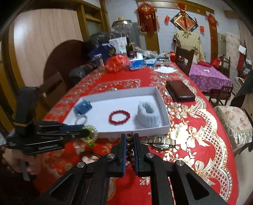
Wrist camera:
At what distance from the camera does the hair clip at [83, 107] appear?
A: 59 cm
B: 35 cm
B
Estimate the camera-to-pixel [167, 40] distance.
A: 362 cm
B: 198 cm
B
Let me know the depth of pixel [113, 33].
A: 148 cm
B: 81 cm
A
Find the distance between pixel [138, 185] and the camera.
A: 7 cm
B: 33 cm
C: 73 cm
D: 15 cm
D
